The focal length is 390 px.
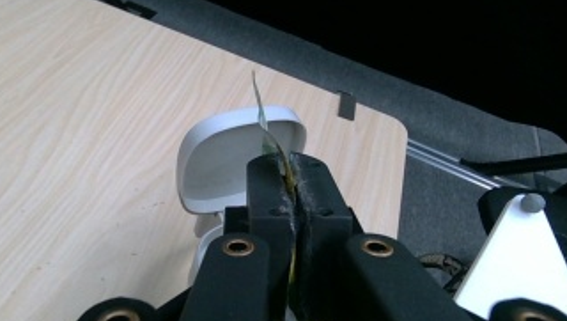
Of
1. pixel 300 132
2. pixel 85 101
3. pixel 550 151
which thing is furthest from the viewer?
pixel 550 151

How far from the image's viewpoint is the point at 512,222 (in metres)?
0.13

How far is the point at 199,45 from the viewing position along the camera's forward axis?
1.672 feet

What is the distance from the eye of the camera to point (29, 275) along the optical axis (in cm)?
28.0

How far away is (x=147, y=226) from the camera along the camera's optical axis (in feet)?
1.09

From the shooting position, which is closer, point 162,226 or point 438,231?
point 162,226

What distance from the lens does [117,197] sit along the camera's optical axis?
1.120ft

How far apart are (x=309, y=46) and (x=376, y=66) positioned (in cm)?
34.5

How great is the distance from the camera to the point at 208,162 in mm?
209

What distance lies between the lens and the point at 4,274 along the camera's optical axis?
0.28 meters

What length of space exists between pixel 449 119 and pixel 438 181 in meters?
0.38

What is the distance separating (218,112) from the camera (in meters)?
0.44

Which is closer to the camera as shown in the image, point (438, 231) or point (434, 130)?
point (438, 231)

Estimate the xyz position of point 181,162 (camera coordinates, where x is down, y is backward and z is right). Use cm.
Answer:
(0.1, -19.8, -5.4)

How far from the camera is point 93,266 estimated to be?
298 mm

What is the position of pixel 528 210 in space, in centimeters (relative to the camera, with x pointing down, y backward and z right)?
(1.6, -13.4, 8.0)

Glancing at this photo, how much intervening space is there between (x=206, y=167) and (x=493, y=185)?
1.49 meters

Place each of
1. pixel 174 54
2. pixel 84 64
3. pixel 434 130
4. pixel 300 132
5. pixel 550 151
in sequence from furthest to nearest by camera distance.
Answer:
pixel 550 151, pixel 434 130, pixel 174 54, pixel 84 64, pixel 300 132

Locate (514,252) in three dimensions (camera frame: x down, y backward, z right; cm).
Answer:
(2.9, -12.6, 7.2)

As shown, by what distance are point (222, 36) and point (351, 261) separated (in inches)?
64.36

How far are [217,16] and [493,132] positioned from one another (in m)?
1.28

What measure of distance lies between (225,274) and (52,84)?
1.408 feet

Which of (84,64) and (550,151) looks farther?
(550,151)
